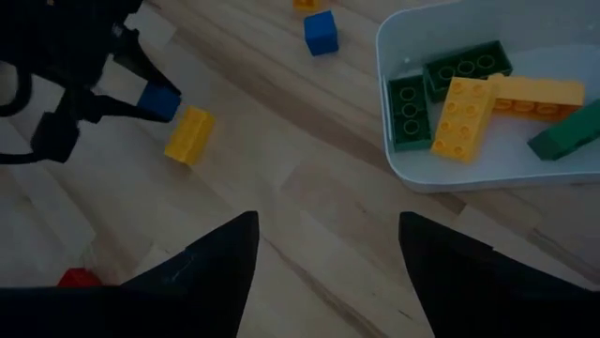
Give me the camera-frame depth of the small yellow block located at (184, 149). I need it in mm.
343 mm.
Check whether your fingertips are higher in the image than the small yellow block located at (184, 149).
No.
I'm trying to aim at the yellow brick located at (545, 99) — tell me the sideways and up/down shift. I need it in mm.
175 mm to the right, 26 mm up.
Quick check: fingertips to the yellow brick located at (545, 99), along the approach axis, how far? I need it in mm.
139 mm.
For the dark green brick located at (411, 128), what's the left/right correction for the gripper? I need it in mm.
86 mm to the right.
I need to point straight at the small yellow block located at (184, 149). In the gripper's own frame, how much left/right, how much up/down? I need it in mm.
145 mm to the left, 42 mm down.
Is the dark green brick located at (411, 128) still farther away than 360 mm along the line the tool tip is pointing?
No.
